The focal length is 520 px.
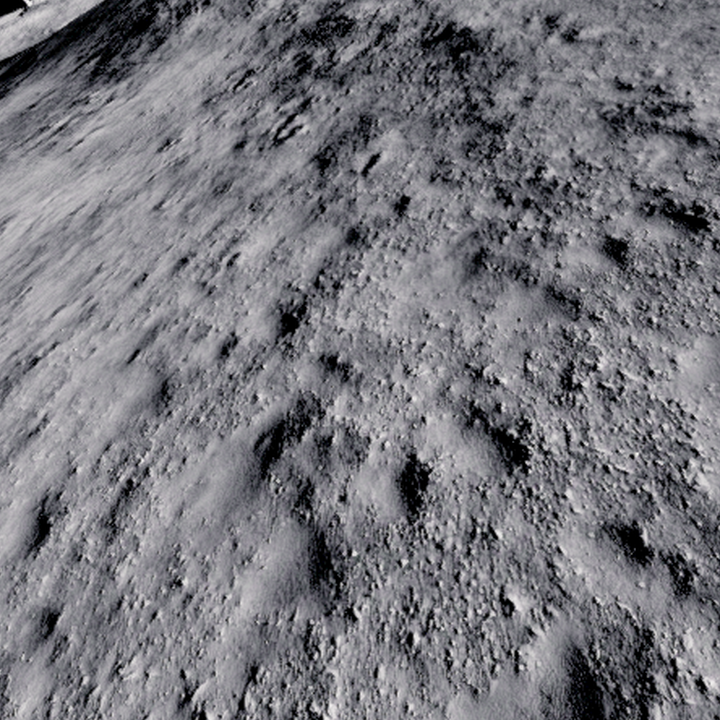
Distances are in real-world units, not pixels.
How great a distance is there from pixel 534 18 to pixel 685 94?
297 inches

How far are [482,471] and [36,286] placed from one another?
12249mm

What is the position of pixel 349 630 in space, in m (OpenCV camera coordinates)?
(-0.08, 2.28, 4.70)

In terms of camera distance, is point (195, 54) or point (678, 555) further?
point (195, 54)

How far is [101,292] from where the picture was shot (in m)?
11.3

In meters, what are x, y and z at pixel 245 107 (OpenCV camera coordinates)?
(-4.08, -9.07, 17.97)

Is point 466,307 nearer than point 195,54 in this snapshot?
Yes

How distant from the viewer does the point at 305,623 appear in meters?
4.89

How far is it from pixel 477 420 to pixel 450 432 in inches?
12.7

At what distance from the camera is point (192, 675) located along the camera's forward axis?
4.97 m

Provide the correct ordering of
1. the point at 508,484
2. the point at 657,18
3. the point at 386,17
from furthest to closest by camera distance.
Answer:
1. the point at 386,17
2. the point at 657,18
3. the point at 508,484

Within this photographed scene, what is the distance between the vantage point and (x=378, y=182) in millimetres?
10416

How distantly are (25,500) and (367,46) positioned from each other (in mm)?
17748

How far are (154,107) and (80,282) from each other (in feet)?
48.7

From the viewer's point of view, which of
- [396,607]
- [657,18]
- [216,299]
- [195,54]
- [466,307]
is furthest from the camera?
[195,54]

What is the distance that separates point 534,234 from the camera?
7477mm

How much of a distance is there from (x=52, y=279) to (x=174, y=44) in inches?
1054

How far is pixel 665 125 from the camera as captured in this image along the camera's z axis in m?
8.22

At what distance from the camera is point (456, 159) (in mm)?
9948

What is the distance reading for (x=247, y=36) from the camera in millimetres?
26265

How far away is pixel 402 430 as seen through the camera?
5921 mm

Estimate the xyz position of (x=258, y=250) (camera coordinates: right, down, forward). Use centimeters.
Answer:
(-198, -220, 1019)

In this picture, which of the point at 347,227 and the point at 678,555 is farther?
the point at 347,227
